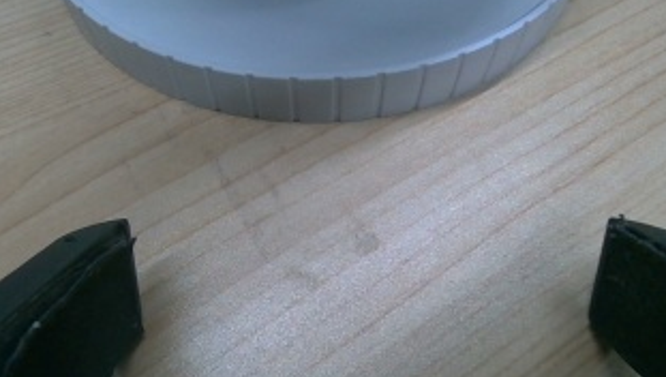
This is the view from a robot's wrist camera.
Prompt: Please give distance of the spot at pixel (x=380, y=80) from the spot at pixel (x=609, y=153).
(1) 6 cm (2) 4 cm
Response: 1

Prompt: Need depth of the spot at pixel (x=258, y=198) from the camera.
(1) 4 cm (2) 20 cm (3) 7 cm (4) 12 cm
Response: 4

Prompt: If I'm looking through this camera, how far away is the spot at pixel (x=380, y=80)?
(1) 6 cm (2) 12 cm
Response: 2

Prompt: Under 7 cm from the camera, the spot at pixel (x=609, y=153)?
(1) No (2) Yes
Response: 1

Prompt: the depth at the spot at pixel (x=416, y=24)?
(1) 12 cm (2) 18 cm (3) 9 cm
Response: 1

